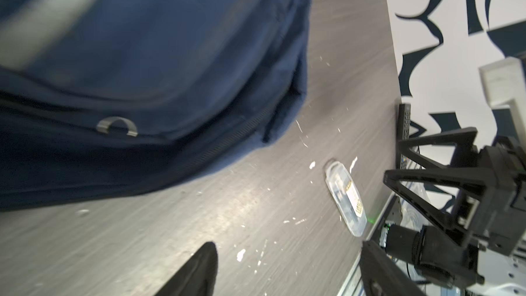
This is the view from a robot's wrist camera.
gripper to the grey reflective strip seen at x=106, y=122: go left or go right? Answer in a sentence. Compared with the jaws, the grey reflective strip seen at x=106, y=122 is off to the left.
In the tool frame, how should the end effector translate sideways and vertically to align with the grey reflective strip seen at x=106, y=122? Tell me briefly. Go 4 inches left and 2 inches up.
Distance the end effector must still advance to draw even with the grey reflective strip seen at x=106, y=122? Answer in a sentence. The approach depth from the fingertips to the grey reflective strip seen at x=106, y=122 is about 2 inches.
